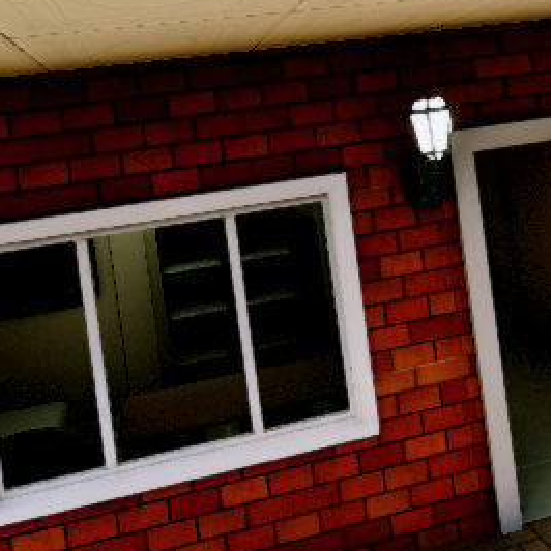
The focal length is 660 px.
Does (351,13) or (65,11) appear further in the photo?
(351,13)

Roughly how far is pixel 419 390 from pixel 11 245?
2.25m

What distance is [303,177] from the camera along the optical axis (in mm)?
3458

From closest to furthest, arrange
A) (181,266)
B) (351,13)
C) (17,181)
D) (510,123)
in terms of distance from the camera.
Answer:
1. (351,13)
2. (17,181)
3. (510,123)
4. (181,266)

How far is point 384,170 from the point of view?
3534mm

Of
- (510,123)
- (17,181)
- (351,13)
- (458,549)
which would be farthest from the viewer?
(458,549)

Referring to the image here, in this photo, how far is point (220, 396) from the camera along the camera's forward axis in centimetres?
434

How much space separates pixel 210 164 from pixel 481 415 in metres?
2.06

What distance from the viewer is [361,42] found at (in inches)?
133

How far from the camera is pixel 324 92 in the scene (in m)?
3.39

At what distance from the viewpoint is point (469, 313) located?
3.78 meters

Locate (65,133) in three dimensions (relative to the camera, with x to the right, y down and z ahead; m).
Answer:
(-1.03, -0.71, 3.20)

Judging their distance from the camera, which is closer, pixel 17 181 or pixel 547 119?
pixel 17 181

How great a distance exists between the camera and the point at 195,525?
370cm

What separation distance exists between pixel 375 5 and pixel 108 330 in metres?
4.62

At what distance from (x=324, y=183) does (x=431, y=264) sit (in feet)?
2.51

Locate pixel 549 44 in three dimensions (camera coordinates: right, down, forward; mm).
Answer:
(1585, -1331, 3571)

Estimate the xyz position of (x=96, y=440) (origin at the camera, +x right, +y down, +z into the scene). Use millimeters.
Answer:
(-1019, 885, 4138)

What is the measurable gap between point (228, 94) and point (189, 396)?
2.00 metres

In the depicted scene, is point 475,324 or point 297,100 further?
point 475,324

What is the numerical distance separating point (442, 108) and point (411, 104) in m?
0.34

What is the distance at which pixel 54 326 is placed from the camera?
625 cm

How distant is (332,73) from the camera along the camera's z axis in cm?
338
